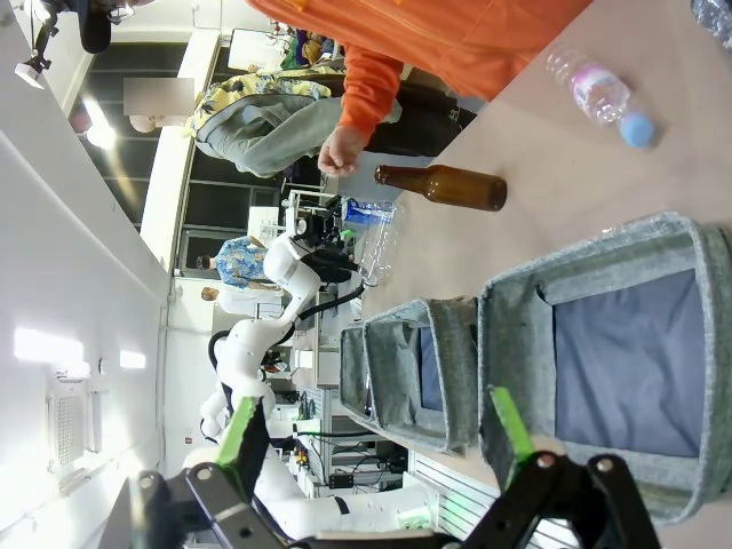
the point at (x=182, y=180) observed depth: 18 ft
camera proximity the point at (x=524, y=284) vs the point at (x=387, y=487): the point at (x=524, y=284)
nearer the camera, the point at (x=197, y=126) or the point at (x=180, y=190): the point at (x=197, y=126)
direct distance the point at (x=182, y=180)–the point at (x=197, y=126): 17 ft
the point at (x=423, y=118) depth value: 4 ft
